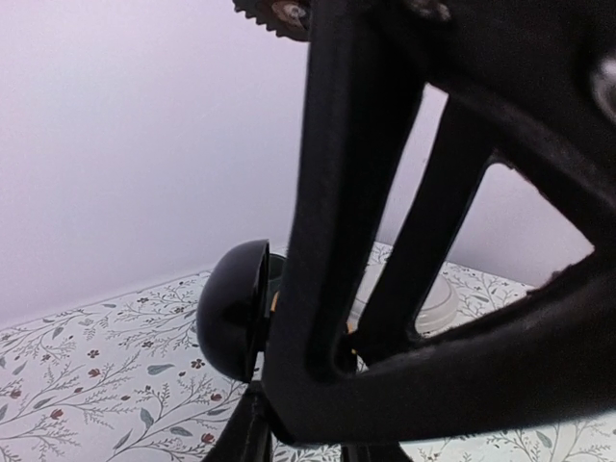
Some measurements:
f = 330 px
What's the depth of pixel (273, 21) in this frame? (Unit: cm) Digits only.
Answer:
9.8
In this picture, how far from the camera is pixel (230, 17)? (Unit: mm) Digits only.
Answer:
539
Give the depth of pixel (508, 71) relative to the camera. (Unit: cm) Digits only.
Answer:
2.7
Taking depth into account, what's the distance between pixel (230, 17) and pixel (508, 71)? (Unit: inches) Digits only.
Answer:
26.2
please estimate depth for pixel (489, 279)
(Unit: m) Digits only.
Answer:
0.524
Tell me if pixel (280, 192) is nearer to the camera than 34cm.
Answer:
No.
